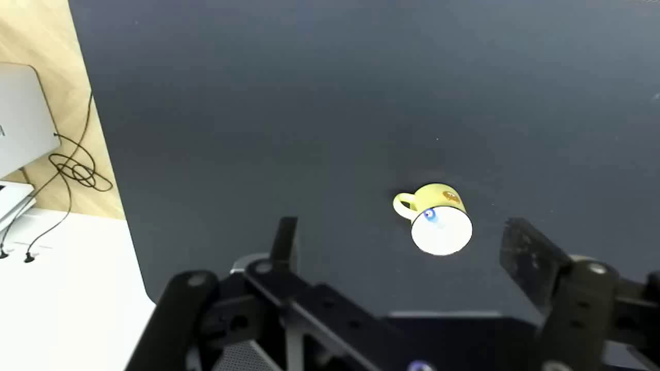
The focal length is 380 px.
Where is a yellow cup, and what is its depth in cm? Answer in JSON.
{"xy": [436, 214], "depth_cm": 57.7}
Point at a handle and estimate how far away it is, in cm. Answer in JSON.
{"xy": [404, 197], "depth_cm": 64.3}
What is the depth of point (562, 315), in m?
0.088
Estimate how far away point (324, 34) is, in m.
0.545
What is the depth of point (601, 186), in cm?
61.7
